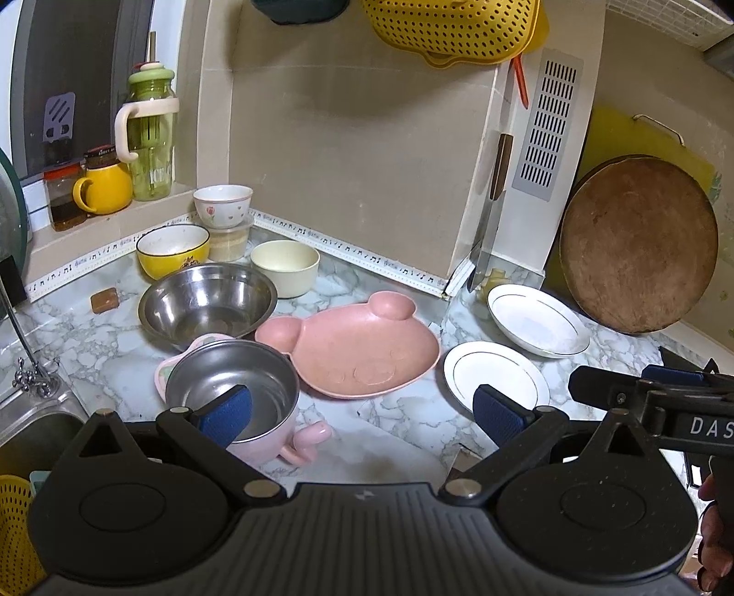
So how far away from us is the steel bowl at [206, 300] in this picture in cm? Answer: 46.9 centimeters
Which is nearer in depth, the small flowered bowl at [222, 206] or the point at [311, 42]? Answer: the point at [311, 42]
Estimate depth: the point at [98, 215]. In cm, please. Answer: 44.0 centimeters
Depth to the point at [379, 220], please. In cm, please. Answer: 50.9 centimeters
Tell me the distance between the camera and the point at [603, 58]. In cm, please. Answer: 45.3 centimeters
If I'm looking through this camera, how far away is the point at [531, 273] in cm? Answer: 63.9 centimeters
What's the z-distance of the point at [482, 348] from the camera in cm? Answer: 47.6 centimeters
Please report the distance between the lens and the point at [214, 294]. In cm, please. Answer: 47.3 centimeters
